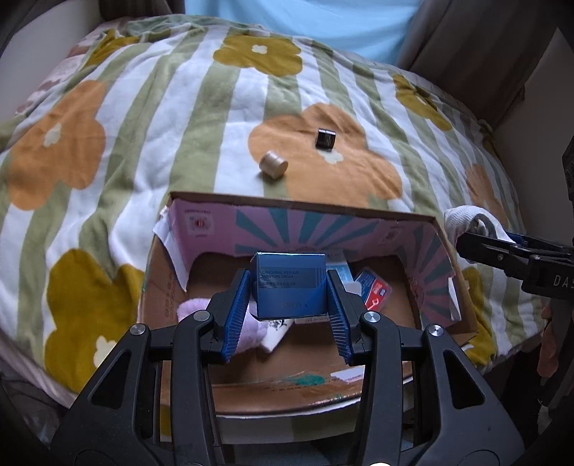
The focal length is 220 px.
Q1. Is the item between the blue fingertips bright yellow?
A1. No, it's dark blue

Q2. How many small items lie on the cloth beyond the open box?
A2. There are two small items on the cloth.

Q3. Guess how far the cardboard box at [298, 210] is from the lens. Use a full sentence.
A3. From the viewpoint of this photo, the cardboard box at [298, 210] is 8.3 in away.

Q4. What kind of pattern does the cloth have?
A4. Large flowers and stripes

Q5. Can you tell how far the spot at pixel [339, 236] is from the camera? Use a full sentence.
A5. From the look of it, the spot at pixel [339, 236] is 9.8 in from the camera.

